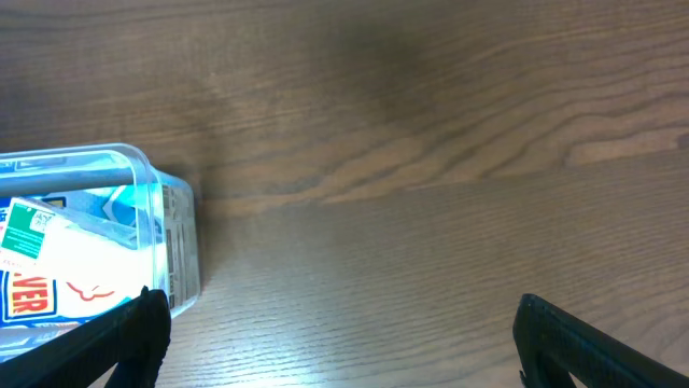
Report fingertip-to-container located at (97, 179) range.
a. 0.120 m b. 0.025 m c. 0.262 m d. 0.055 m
c
